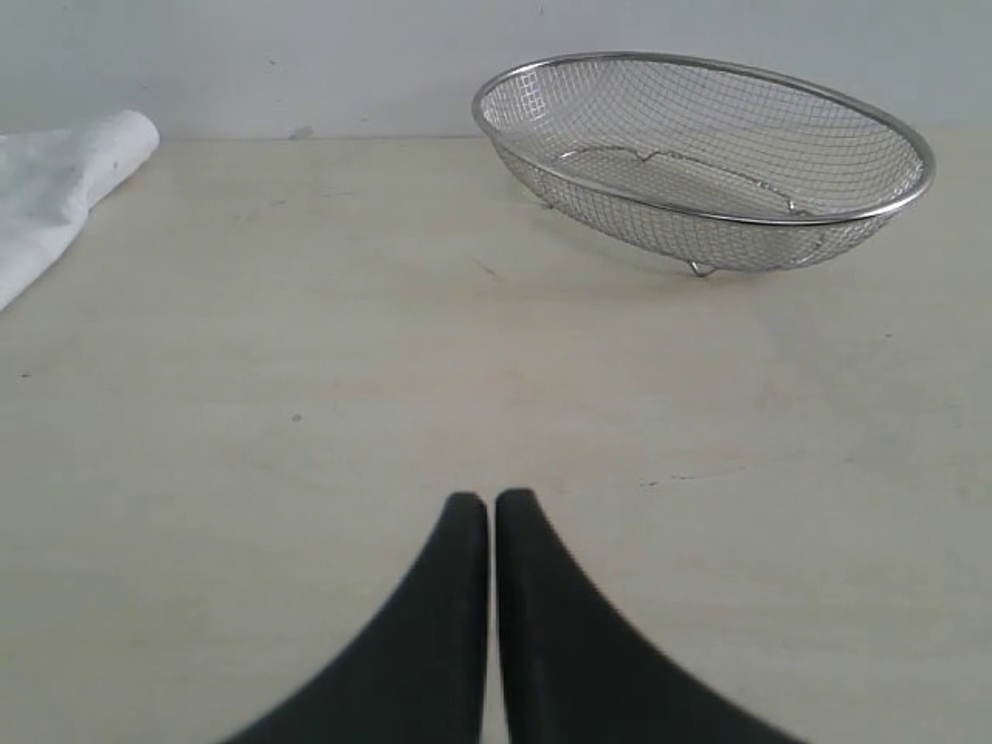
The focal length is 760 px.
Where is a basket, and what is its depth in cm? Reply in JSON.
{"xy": [707, 163], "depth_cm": 61.7}
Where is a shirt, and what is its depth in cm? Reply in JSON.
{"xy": [62, 186], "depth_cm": 56.2}
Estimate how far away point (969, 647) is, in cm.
28.0
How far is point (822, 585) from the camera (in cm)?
30.3
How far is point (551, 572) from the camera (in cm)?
9.0
